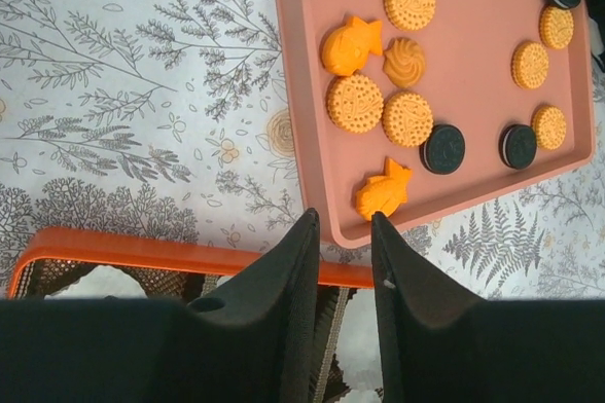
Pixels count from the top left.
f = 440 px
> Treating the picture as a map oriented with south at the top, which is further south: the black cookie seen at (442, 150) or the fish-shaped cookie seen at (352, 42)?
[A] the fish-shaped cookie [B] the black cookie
A
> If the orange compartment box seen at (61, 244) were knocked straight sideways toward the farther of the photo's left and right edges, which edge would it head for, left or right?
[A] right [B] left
A
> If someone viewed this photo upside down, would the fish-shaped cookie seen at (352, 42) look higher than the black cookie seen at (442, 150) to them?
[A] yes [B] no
B
